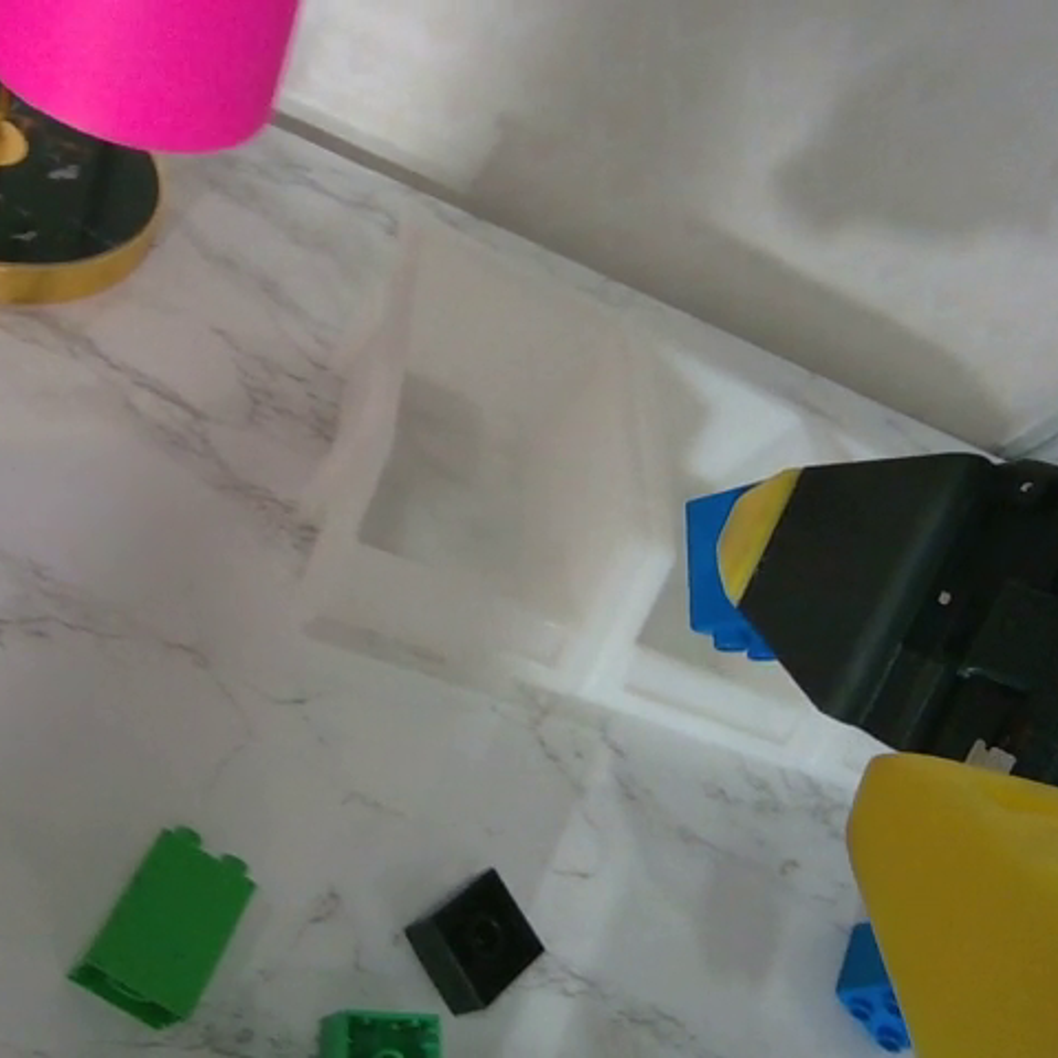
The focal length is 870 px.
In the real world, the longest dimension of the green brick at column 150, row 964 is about 5 cm.
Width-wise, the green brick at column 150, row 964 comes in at 3 cm.
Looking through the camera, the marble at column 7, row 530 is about 30 cm away.
